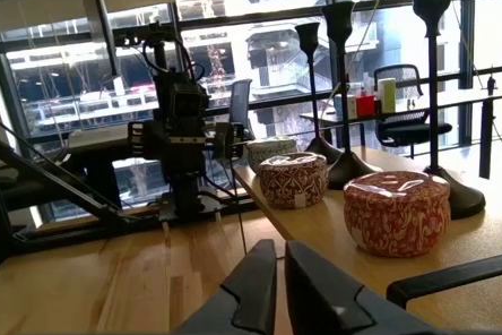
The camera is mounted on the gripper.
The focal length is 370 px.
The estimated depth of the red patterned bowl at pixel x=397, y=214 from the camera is 21.0 cm.
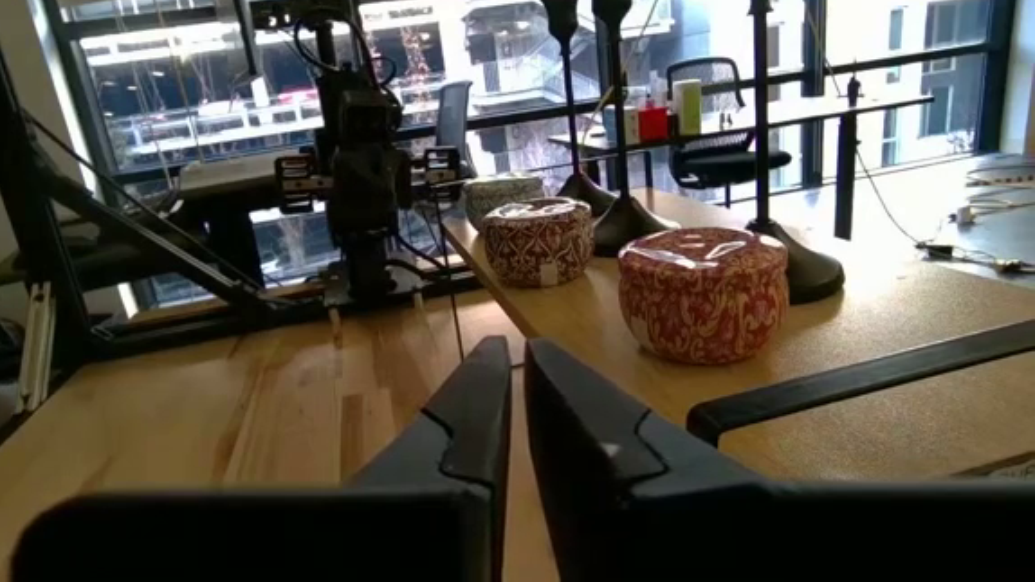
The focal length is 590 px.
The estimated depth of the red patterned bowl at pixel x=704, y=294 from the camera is 21.0 cm.
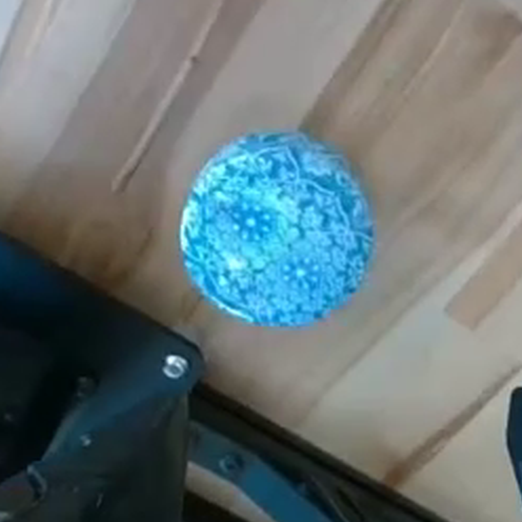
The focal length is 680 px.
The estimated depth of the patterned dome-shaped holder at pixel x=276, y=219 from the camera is 21.8 cm.
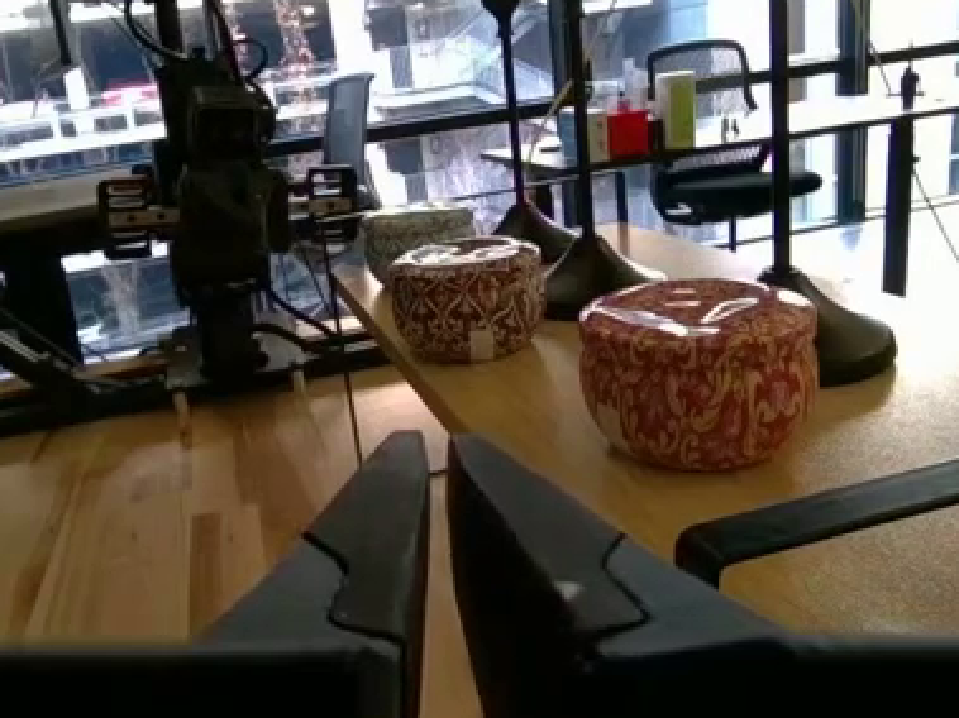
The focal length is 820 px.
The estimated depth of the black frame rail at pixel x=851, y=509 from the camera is 18.9 cm.
